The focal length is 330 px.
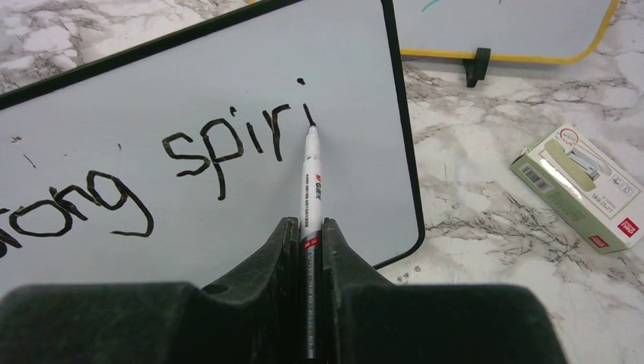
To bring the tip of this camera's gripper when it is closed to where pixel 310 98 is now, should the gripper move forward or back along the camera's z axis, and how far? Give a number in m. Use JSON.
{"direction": "forward", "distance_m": 0.033}

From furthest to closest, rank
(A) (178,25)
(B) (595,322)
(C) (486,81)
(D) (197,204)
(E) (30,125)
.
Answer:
(A) (178,25) → (C) (486,81) → (B) (595,322) → (D) (197,204) → (E) (30,125)

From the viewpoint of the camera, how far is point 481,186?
1.055 ft

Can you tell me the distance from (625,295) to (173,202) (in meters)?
0.377

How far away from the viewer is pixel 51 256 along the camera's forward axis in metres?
0.198

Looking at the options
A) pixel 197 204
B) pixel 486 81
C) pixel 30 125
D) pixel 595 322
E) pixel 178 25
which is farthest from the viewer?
pixel 178 25

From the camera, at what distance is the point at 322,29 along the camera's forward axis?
16.4 cm

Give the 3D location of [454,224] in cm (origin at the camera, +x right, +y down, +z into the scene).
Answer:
(12.4, 3.8, 31.1)

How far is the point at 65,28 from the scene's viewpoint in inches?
15.69

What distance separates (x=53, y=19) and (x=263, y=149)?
410 mm

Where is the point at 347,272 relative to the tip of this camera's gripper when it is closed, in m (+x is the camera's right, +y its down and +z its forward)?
(0.011, 0.004, -0.064)

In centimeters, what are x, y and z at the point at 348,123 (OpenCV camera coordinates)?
(1.5, -3.6, 19.6)

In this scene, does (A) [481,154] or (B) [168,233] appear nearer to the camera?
(B) [168,233]

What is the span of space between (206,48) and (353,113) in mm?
85

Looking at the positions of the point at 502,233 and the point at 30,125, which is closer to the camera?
the point at 30,125

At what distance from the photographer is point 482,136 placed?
0.338m

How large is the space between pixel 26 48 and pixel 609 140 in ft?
2.171

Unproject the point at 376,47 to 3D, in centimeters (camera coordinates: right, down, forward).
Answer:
(2.8, -7.3, 17.4)

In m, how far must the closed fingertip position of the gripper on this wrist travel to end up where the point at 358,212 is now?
0.093

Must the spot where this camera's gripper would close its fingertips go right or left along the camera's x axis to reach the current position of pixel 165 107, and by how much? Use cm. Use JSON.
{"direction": "left", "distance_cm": 7.6}

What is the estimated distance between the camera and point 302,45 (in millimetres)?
166

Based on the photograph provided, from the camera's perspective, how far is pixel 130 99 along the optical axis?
163mm

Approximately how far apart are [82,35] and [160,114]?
1.114ft

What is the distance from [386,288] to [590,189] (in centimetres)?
33.3

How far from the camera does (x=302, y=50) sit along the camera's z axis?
0.167 metres

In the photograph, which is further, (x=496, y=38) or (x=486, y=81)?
(x=486, y=81)

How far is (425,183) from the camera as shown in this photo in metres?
0.324
